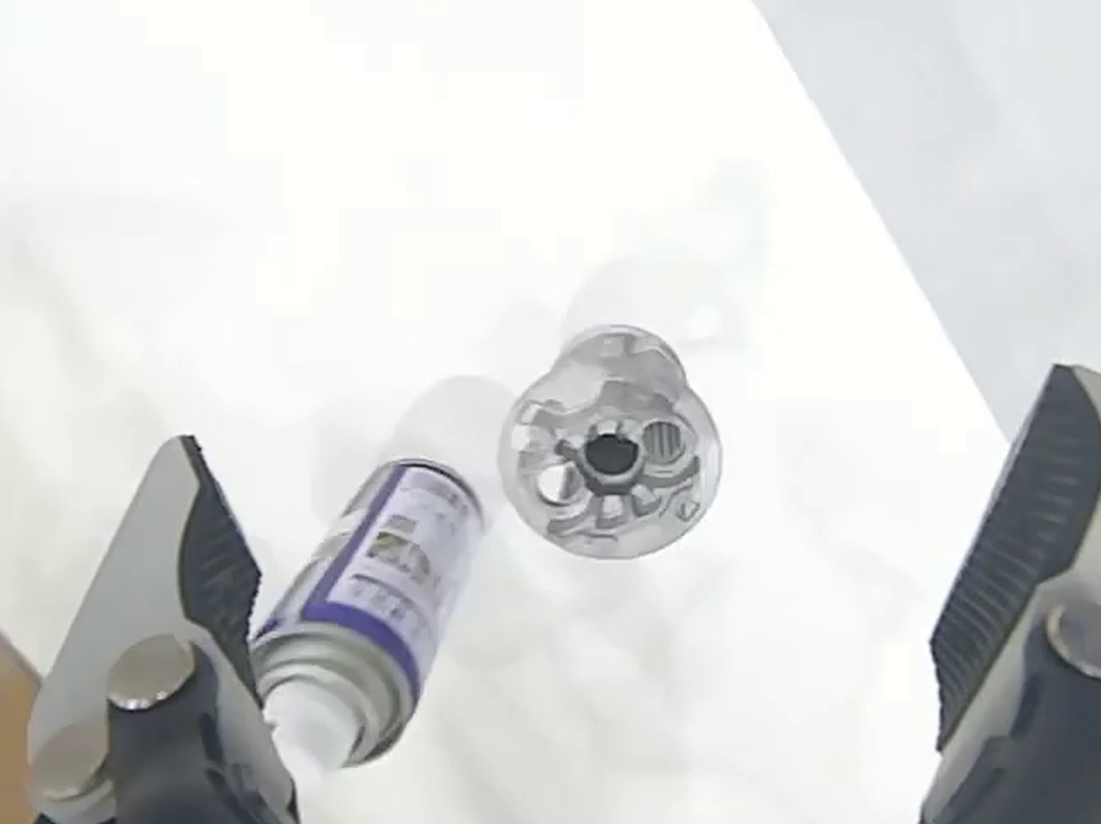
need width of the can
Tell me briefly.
Somewhere near 0.039 m.
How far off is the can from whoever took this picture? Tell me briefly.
Somewhere near 0.203 m.
